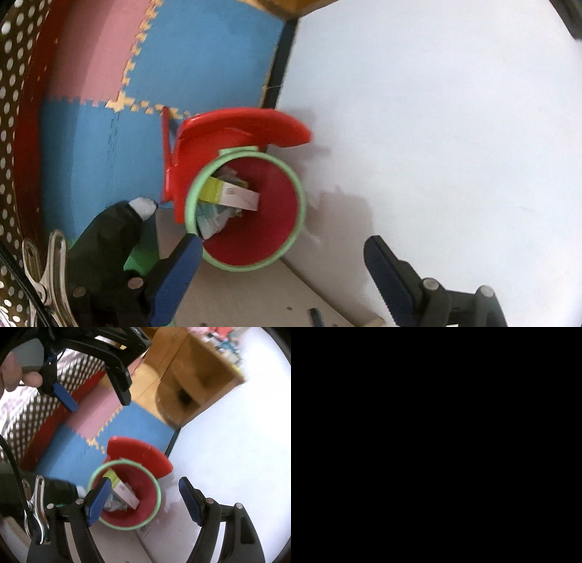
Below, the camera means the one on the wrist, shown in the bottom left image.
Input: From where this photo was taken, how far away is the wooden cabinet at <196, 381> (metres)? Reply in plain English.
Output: The range from the camera to the wooden cabinet at <196, 381> is 0.76 meters.
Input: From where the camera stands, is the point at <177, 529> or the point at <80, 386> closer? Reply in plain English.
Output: Looking at the point at <177, 529> and the point at <80, 386>, the camera sits closer to the point at <177, 529>.
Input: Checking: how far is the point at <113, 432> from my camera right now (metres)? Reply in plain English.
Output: The point at <113, 432> is at a depth of 0.92 meters.
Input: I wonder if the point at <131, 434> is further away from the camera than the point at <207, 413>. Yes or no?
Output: Yes
